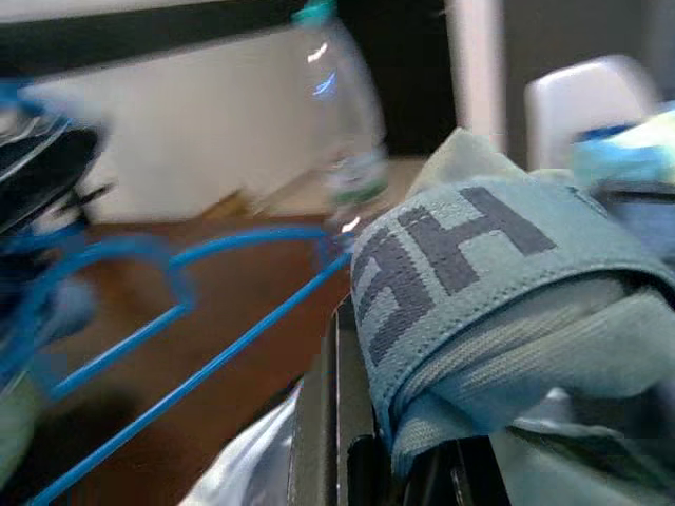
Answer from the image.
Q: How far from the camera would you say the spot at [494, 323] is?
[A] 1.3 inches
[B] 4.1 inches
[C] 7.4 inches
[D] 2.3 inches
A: D
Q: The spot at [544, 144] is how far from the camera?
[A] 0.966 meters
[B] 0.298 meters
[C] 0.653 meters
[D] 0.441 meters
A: A
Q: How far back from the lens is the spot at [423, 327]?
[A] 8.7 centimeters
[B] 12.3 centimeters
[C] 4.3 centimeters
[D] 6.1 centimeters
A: D
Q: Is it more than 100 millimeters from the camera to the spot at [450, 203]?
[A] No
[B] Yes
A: A
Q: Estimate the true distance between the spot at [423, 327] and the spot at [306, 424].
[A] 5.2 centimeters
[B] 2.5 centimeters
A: B
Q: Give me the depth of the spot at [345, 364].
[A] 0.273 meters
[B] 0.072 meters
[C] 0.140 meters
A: B
